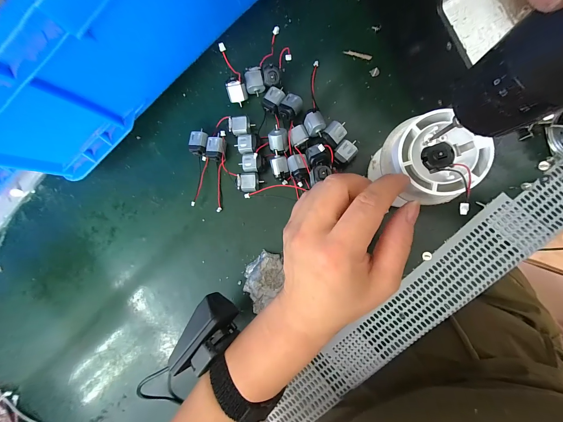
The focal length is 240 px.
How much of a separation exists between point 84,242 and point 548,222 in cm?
48.5

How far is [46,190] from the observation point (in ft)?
1.016

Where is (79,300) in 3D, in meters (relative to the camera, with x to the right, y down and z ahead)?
(-0.268, 0.118, 0.323)

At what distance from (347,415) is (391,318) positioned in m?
0.123

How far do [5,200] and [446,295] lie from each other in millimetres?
542

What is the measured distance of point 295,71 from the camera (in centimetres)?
25.3

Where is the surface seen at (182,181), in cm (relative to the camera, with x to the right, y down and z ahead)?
(-11.3, -3.3, 27.9)

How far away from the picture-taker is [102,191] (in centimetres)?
29.8

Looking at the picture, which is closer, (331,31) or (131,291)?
(331,31)

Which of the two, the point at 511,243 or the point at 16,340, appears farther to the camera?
the point at 16,340

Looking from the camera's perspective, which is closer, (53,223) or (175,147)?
(175,147)

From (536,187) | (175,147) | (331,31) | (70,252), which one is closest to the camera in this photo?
(536,187)

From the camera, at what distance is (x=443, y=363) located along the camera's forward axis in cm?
23.7

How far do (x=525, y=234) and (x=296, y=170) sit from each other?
0.208 meters

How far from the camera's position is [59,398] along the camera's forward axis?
12.81 inches

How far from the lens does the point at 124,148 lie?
0.290 m

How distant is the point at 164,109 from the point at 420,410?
360 mm

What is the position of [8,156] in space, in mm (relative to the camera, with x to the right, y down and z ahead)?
(-243, -48, 219)

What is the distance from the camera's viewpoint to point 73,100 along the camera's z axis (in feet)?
0.702

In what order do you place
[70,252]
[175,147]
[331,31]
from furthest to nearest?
[70,252], [175,147], [331,31]

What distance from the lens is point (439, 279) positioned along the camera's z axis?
226mm

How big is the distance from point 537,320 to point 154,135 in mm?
519

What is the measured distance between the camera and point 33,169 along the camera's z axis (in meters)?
0.247
